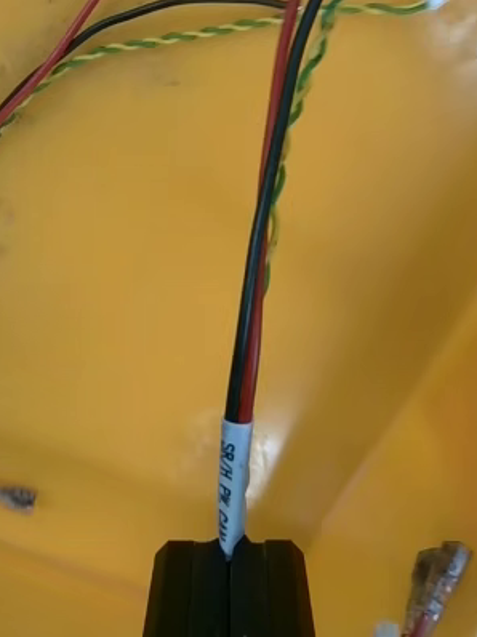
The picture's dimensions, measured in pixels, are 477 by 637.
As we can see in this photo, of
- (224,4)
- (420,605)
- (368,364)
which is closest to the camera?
(224,4)

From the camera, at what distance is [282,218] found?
16.6cm

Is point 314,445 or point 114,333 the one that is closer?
point 114,333

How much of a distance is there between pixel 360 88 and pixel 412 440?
0.333ft

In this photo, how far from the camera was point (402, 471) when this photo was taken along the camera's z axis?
18.9cm

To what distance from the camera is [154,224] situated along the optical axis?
165mm

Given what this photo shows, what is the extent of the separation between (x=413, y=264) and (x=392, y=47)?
58mm

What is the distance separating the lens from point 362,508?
0.657ft

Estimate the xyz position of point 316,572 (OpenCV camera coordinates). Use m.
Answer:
(0.025, 0.081, 0.212)

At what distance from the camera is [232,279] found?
0.173 meters

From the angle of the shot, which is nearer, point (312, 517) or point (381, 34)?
point (381, 34)

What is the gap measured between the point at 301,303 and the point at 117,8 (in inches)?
3.53

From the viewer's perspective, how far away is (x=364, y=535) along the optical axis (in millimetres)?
196

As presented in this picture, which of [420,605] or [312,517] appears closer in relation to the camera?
[420,605]

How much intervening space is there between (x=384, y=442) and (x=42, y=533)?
0.371 ft

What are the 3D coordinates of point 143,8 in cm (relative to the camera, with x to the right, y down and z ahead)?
(-2.2, -7.2, 13.9)

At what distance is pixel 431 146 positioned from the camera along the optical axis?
159 mm

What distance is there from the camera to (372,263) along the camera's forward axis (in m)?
0.173

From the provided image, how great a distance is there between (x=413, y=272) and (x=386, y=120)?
0.143ft

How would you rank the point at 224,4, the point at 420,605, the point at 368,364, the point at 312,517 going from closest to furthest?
the point at 224,4, the point at 420,605, the point at 368,364, the point at 312,517

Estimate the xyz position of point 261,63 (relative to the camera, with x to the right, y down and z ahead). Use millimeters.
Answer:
(6, -62, 147)

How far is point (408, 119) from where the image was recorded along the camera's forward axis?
0.156 meters

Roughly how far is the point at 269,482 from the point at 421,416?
52 mm
